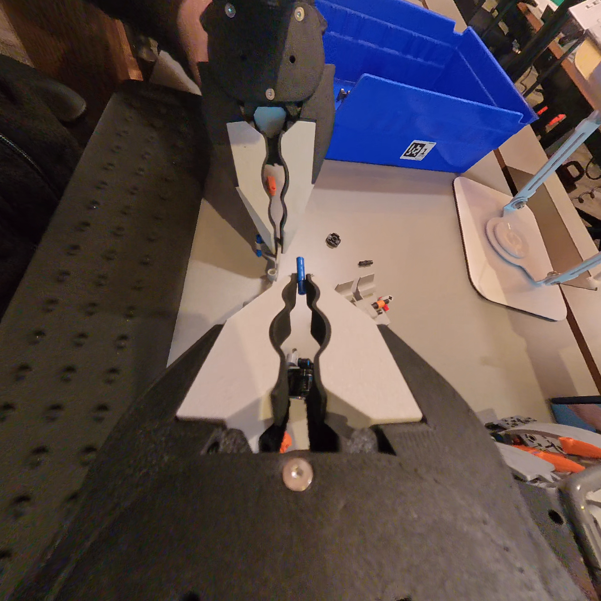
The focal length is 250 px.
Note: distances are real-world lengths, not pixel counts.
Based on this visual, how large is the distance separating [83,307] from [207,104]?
0.16 m

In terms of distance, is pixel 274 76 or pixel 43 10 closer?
pixel 274 76

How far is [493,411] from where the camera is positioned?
0.860ft

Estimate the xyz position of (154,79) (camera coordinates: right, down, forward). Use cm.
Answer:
(-17.3, -26.2, 29.9)

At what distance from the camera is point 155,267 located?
196mm

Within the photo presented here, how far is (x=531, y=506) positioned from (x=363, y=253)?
0.767ft

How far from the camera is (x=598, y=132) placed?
1484 mm

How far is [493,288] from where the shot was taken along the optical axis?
331 mm

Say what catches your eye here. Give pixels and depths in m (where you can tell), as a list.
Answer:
- black perforated board [81,260]: 0.182 m
- white rounded base plate [507,260]: 0.364 m
- short blue plastic connector pin [300,275]
- blue plastic bin [423,107]: 0.284 m

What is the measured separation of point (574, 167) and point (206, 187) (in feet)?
9.51

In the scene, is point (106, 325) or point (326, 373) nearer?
point (326, 373)

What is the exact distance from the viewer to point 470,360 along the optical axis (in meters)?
0.28

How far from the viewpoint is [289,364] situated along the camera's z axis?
0.649 ft

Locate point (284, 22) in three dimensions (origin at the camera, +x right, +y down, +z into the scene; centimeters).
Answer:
(-1.0, -16.5, 14.9)

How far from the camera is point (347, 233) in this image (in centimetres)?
29.7

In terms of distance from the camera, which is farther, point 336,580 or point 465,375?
point 465,375

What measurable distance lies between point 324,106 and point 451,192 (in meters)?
0.32

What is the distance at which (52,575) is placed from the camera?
40mm
